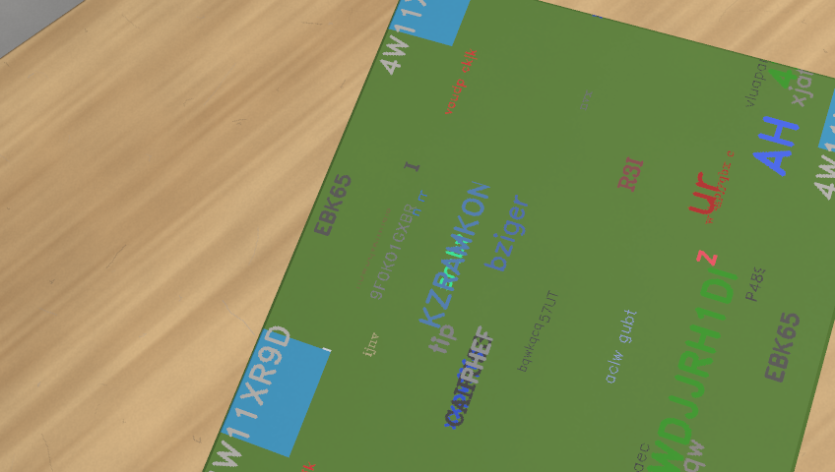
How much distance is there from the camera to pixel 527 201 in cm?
23.4

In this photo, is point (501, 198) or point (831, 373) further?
point (831, 373)

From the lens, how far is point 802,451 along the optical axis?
0.31 metres

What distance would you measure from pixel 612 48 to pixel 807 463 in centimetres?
13.6

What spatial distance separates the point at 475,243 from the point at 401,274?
1.7 cm

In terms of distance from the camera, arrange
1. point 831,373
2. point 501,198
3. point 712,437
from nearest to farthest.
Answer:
point 712,437 → point 501,198 → point 831,373

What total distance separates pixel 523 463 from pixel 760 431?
0.151 ft

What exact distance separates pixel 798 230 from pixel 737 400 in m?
0.04

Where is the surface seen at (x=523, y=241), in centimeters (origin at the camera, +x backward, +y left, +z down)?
(-23.2, -2.2, 0.1)

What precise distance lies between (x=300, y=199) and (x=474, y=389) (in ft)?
0.46

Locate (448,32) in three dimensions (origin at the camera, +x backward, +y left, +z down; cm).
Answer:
(-25.0, -0.7, -4.6)

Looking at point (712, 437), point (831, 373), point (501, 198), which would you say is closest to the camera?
point (712, 437)

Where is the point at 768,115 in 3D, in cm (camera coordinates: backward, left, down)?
(-23.5, -7.4, -2.5)

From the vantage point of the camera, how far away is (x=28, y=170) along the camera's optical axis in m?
0.36

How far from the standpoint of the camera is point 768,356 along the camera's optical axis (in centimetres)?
21.8

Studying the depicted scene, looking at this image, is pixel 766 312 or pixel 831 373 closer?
pixel 766 312

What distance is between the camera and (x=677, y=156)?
23.4 cm

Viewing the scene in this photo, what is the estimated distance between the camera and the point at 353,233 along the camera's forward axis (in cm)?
23.6

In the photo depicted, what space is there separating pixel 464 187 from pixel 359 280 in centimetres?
3.0

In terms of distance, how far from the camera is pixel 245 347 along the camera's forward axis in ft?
1.09

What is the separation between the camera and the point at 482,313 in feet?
0.75

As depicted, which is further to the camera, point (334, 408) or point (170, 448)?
point (170, 448)

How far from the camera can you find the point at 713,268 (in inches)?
8.87
